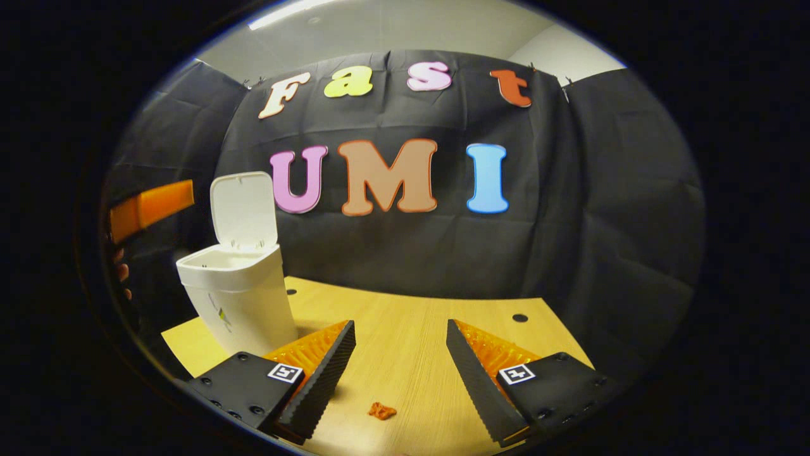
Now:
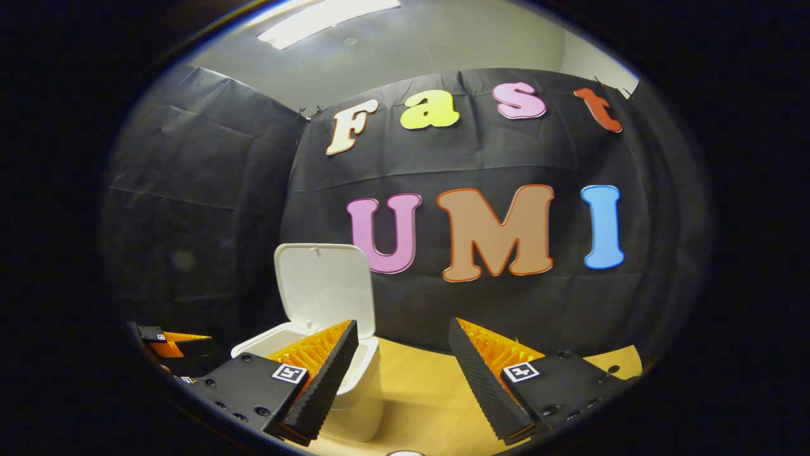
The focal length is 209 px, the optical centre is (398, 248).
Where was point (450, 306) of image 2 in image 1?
[352, 240]
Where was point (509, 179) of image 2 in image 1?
[401, 135]
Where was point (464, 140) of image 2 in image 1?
[371, 106]
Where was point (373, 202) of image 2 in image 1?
[291, 154]
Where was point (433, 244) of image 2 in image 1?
[335, 185]
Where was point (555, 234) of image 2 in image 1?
[435, 177]
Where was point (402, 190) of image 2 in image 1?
[314, 143]
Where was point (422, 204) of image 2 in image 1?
[328, 154]
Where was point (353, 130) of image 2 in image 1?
[284, 98]
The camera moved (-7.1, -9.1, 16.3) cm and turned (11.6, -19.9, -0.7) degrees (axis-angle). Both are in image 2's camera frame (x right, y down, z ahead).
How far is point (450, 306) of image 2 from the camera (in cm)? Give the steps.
In image 1: (352, 240)
Lens distortion: too large to triangulate
Depth: about 58.0 cm
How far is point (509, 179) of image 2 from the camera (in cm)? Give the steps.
In image 1: (401, 135)
Lens distortion: too large to triangulate
Depth: about 49.8 cm
